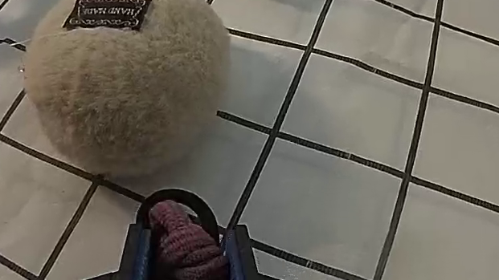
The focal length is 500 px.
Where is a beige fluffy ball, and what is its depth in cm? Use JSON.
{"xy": [130, 80], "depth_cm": 13.6}
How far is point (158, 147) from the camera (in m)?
0.142
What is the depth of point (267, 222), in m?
0.150
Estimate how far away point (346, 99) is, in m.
0.171
